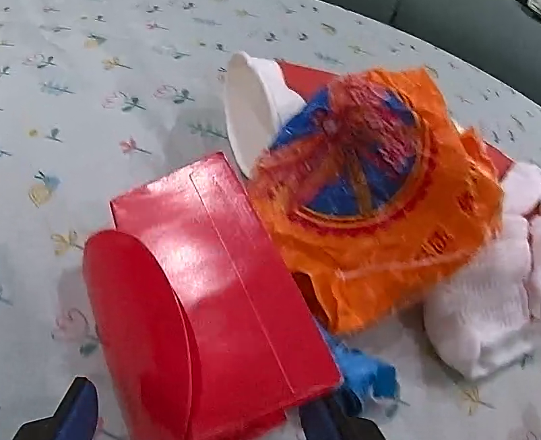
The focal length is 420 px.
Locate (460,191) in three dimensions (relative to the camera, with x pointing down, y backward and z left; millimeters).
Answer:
(-12, -143, -71)

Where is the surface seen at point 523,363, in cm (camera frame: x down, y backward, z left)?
(6.7, -17.7, -13.5)

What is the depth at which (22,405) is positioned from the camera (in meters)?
0.113

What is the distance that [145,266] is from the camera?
11.4cm

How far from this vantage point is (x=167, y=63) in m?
0.246

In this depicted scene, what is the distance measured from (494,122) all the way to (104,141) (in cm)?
30.1

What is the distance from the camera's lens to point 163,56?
0.250m

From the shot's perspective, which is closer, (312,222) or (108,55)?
(312,222)

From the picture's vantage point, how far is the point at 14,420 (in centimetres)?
10.9

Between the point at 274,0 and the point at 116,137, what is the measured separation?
233 millimetres

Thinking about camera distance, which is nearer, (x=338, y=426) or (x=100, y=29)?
(x=338, y=426)

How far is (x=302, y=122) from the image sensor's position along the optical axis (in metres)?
0.156

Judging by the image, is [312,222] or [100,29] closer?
[312,222]

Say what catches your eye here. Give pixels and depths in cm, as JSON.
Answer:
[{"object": "blue scrap", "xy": [370, 374], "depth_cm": 13.1}, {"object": "red envelope", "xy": [202, 307], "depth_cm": 11.0}, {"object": "white glove", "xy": [505, 280], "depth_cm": 16.7}, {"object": "white paper cup", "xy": [256, 112], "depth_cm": 17.8}, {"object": "orange plastic bag", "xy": [370, 199], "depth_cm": 16.0}]

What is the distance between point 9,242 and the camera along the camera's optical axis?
0.486 feet

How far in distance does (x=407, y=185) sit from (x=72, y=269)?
5.28 inches

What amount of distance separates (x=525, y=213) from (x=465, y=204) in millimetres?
63

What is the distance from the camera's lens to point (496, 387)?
16.5 centimetres
